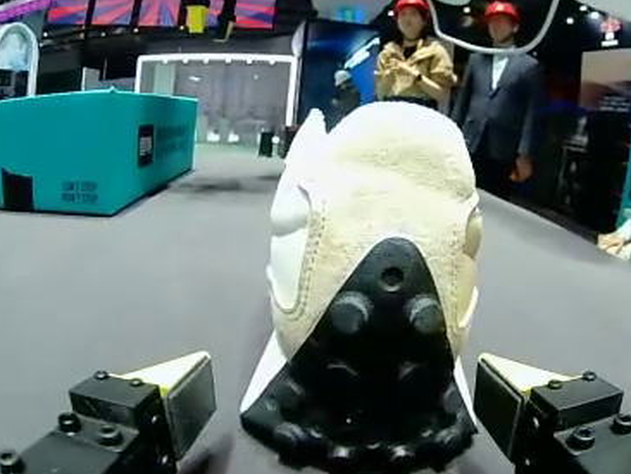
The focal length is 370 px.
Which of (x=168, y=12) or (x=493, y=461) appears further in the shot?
(x=168, y=12)

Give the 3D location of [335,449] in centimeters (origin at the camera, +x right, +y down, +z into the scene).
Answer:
(0.4, 6.8, 10.4)

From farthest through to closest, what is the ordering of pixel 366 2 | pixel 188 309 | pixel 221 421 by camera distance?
pixel 366 2
pixel 188 309
pixel 221 421

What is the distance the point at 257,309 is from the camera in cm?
22.2

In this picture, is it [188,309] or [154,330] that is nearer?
[154,330]

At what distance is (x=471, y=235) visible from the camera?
0.103 metres

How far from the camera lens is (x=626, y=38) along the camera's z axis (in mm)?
2750

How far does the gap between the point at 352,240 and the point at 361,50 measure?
6.155 meters

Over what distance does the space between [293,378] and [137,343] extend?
0.108 metres

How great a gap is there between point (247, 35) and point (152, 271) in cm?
602.6

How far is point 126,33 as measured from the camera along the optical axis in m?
4.480

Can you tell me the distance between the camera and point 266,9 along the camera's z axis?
490.5 cm

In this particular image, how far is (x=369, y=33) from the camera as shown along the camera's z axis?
5422 mm

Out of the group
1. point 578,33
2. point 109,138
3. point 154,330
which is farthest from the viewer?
point 578,33

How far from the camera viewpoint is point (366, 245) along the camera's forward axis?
9.2 centimetres

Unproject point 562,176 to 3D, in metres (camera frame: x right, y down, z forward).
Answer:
(3.320, -0.820, 4.073)

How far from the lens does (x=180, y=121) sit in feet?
1.911

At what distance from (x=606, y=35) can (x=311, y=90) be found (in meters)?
4.622

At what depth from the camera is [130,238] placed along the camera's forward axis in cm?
31.6

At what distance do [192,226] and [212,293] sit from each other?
15.1 cm

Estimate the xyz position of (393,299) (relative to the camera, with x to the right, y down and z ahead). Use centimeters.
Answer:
(1.9, 1.5, 8.8)

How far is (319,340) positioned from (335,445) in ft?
0.131

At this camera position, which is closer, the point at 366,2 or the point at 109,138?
the point at 109,138
